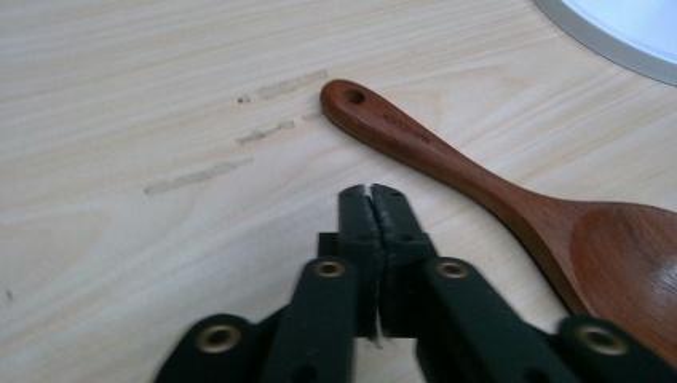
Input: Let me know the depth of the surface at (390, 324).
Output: approximately 7.8 centimeters
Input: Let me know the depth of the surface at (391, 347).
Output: approximately 11.4 centimeters
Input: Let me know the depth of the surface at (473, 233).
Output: approximately 14.9 centimeters
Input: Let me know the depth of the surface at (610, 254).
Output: approximately 13.6 centimeters
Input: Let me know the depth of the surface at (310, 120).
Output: approximately 17.0 centimeters
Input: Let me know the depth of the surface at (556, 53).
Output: approximately 21.0 centimeters
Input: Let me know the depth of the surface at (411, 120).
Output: approximately 16.0 centimeters
